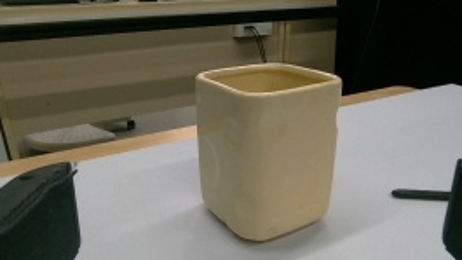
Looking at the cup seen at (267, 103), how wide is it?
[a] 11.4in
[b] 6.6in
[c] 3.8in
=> c
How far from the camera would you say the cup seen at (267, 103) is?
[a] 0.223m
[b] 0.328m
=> a
